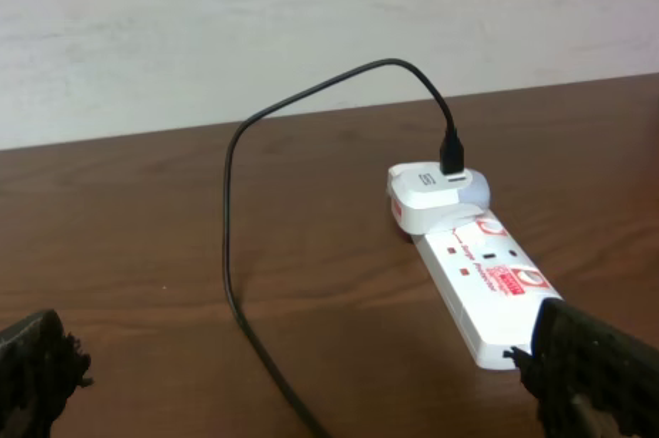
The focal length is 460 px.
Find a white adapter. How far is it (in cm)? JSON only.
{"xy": [494, 286], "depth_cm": 29.0}
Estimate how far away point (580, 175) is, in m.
0.431
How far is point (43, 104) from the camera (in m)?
0.584
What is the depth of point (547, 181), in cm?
42.9
